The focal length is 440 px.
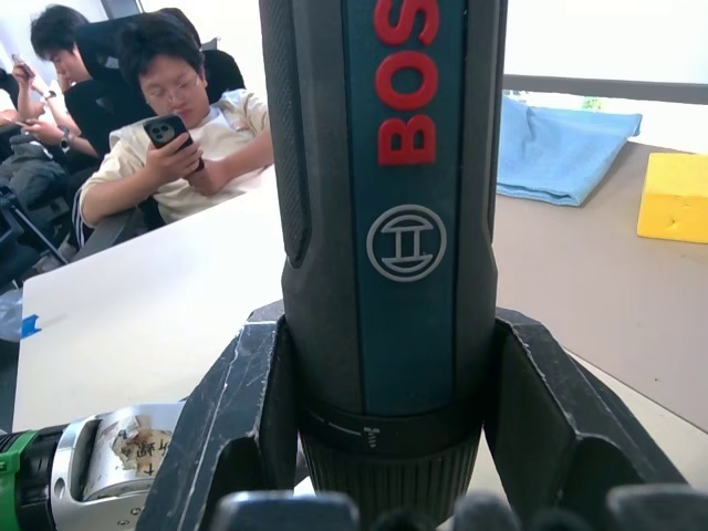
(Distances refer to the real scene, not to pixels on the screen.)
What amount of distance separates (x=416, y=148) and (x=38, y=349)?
50.8 cm

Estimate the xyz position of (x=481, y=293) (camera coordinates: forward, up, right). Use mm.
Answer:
(68, -5, 20)

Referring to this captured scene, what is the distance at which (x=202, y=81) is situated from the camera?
1.032 metres

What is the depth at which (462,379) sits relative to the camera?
0.073 metres

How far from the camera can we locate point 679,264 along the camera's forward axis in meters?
0.358

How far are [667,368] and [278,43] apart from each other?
32.3cm

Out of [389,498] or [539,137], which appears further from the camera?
[539,137]

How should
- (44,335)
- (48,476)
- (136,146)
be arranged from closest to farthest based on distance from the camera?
(48,476), (44,335), (136,146)

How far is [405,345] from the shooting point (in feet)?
0.222

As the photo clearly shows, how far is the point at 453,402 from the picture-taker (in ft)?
0.243

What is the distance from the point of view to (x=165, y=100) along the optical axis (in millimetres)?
1001

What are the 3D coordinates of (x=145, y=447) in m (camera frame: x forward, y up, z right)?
(0.214, -0.093, -0.104)

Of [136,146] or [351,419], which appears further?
[136,146]

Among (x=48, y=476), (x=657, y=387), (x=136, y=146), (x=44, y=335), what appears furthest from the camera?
(x=136, y=146)

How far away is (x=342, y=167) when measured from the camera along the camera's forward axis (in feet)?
0.200

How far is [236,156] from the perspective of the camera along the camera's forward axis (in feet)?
3.209

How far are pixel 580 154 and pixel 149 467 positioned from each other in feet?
1.729

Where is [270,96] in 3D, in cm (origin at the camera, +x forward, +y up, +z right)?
(6.5, 2.5, -1.3)

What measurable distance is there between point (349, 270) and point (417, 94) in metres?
0.026

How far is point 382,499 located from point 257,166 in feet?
3.242

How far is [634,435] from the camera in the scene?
5.7 cm

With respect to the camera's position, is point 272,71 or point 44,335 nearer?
point 272,71

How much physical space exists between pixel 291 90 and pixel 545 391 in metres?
0.056
